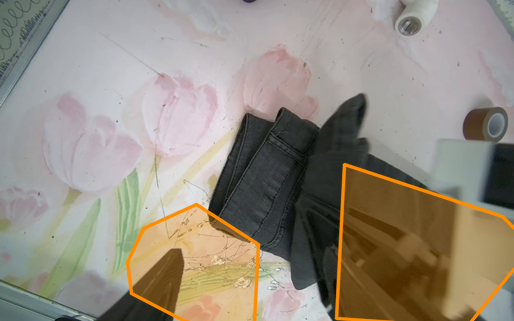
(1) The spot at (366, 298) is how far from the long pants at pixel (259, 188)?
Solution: 18.1 cm
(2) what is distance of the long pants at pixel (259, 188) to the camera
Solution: 24.2 cm
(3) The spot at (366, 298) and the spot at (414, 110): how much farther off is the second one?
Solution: 23.0 cm
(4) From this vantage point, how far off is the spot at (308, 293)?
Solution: 29.6 cm
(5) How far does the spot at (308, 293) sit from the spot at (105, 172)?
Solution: 34.3 cm
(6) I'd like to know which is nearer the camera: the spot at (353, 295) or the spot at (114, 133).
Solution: The spot at (353, 295)
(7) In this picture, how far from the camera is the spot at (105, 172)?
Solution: 22.4 cm
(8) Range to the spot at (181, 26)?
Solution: 22.2 cm
